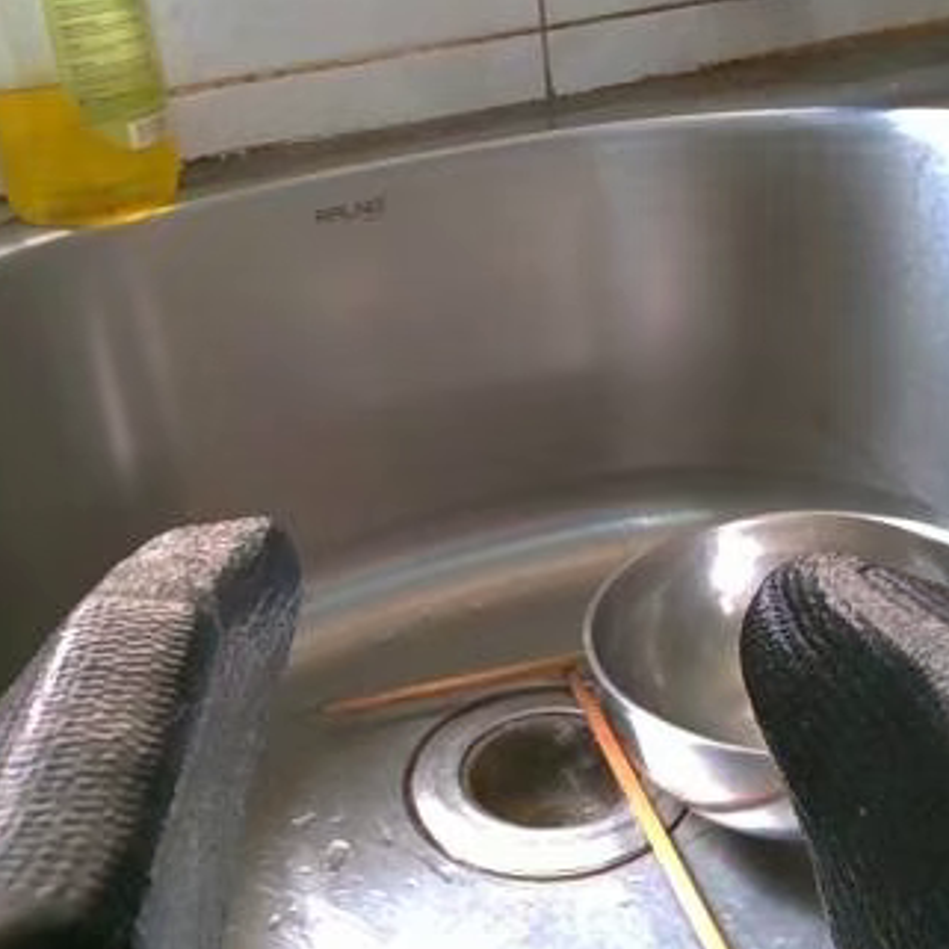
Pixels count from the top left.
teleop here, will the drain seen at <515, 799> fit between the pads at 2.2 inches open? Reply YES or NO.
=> NO
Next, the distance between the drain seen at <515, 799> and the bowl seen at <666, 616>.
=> Best guess: 3.4 inches.
